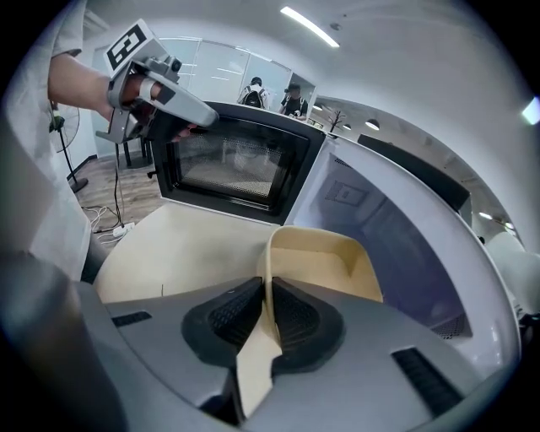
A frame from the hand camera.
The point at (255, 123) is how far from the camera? About 18.5 cm
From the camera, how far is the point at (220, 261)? About 24.9 cm
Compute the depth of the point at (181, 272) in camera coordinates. About 20.7 cm
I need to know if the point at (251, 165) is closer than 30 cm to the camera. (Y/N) Y
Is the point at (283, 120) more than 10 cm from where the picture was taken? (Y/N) Y
